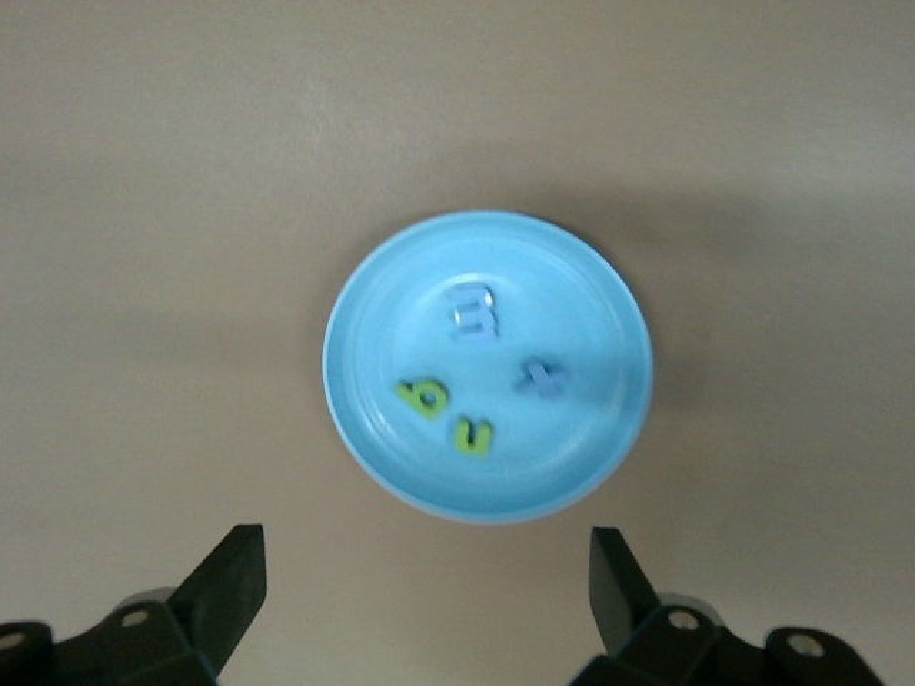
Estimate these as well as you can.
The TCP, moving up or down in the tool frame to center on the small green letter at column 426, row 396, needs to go 13 mm up.
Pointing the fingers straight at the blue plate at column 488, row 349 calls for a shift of 27 mm to the right and 45 mm up.
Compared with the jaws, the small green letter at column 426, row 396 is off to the left.
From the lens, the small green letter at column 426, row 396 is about 367 mm away.
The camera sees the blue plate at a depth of 357 mm.
